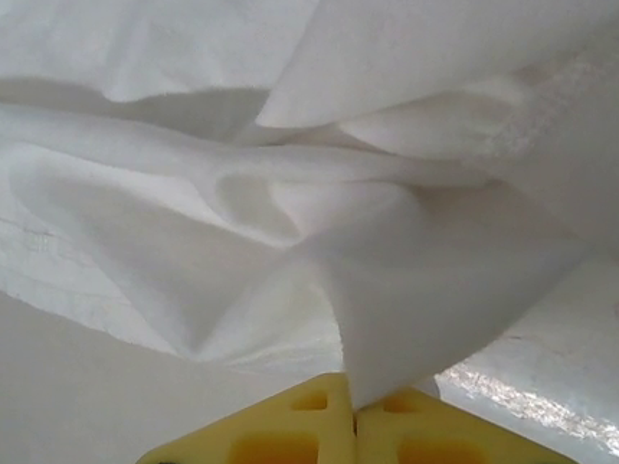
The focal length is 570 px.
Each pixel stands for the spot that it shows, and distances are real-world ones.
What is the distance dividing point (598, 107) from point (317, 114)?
0.065 meters

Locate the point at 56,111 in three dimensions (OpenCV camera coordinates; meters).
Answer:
(-0.085, -0.041, 0.195)

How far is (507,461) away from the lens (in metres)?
0.064

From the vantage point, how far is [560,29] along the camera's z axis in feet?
0.353

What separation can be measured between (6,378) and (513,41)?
0.855ft

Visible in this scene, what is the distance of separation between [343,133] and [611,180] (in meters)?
0.062

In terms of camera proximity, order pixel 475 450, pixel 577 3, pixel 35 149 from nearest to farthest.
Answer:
1. pixel 475 450
2. pixel 577 3
3. pixel 35 149

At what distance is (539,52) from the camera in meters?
0.112

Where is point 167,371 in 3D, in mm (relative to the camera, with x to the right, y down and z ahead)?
(-49, 48, 205)

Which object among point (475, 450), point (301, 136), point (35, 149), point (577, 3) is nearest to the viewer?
point (475, 450)

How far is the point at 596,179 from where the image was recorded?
116 mm

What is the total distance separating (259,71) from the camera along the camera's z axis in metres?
0.153

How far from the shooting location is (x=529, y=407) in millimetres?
136

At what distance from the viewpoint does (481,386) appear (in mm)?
141

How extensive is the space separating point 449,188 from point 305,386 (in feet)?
0.219

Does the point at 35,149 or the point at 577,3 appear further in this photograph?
the point at 35,149

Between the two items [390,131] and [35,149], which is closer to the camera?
[390,131]

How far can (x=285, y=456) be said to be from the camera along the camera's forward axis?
0.244 ft

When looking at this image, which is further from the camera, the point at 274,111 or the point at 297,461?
the point at 274,111

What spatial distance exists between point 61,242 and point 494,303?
0.529ft

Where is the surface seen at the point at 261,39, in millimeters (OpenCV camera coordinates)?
(-13, -51, 149)

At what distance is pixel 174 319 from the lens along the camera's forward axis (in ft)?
0.585

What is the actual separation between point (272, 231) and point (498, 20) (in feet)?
0.256
